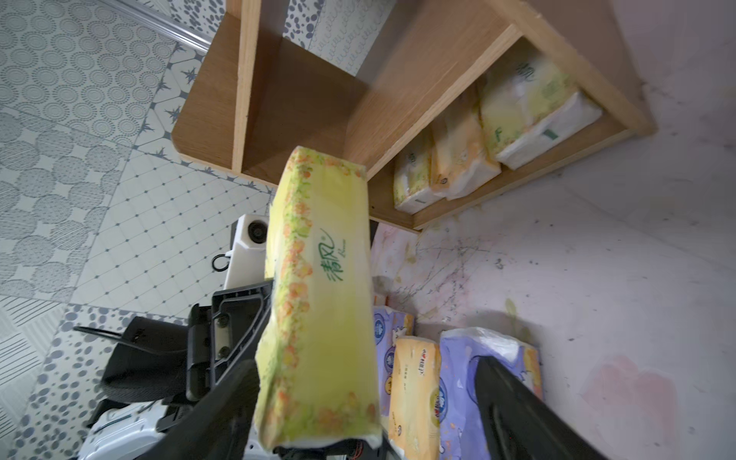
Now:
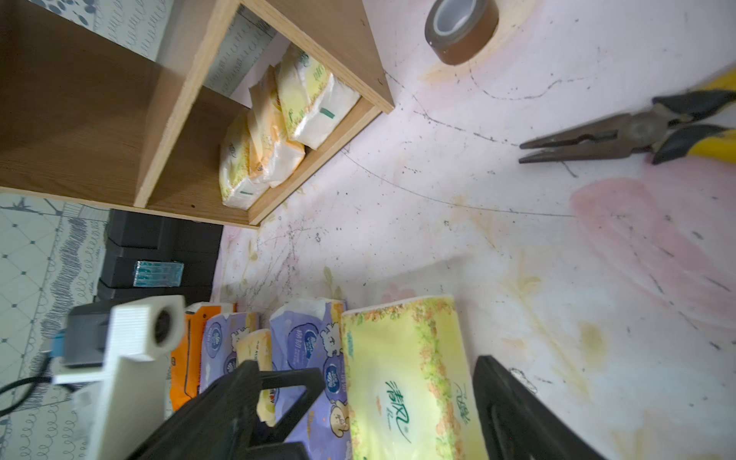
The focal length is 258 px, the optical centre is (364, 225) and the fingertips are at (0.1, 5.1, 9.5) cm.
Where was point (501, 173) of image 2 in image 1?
out of view
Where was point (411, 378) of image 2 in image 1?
out of view
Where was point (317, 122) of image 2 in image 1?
[533, 144]
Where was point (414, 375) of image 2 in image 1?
out of view
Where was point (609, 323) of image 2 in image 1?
out of view
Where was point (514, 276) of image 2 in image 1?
out of view
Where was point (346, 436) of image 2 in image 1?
out of view
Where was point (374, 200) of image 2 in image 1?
[602, 244]
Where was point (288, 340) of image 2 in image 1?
[468, 368]
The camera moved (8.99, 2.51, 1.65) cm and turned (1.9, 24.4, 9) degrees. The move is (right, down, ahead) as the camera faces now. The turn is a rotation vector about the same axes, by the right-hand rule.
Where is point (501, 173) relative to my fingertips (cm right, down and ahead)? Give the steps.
Same point in image 1: out of view, so can't triangulate
Depth by eye ≈ 20.0 cm
Right of the camera ≈ 10.6 cm
Down from the camera ≈ -3.7 cm
Offset = (right, down, depth) − fingertips = (10.6, -3.7, 20.0) − (0.1, 5.1, 9.5) = (10.5, -8.8, 10.5) cm
Between the fingers? no
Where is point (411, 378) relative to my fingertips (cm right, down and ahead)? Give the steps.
Same point in image 1: out of view, so can't triangulate
Depth by eye ≈ 16.9 cm
Right of the camera ≈ 3.1 cm
Down from the camera ≈ 9.4 cm
Offset = (right, down, depth) − fingertips = (3.1, 9.4, 16.9) − (0.1, 5.1, 9.5) = (3.0, 4.3, 7.4) cm
Between the fingers? no
